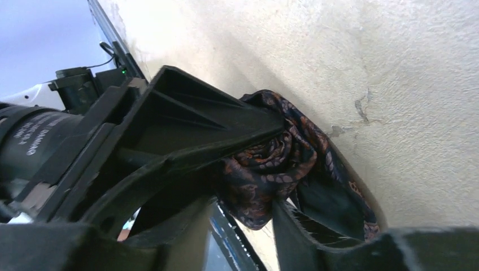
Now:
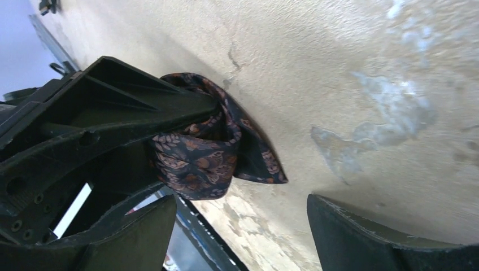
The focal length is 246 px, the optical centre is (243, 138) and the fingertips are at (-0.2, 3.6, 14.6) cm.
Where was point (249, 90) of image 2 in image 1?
[372, 149]
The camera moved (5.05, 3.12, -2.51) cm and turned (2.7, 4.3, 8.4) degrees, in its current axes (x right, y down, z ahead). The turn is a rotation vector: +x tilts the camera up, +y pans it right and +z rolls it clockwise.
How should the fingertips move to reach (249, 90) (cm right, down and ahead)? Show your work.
Match in image 1: (372, 149)
Lens distortion: small
With the camera's turn undone = (372, 149) rotated by (-2.7, -4.3, -8.4) degrees = (351, 143)
Disparity in x = 351 - 249 = 102 px
Pixels from centre = 351 - 243 = 108 px
Depth = (focal length * move right - pixels from centre * move ahead) / disparity = (246 * 5.05 - 108 * (-2.51)) / 102 = (1242.3 - (-271.08)) / 102 = 1513.38 / 102 = 14.8 cm
Right of the camera = (x - centre x) * depth / focal length = (249 - 243) * 14.8 / 246 = 0.4 cm
Down from the camera = (y - centre y) * depth / focal length = (90 - 138) * 14.8 / 246 = -2.9 cm
From the fingertips = (right, down, depth) - fingertips = (0.4, -2.9, 14.8) - (-0.2, 3.6, 14.6) = (0.6, -6.5, 0.2) cm
Is that point where the fingertips would close? no
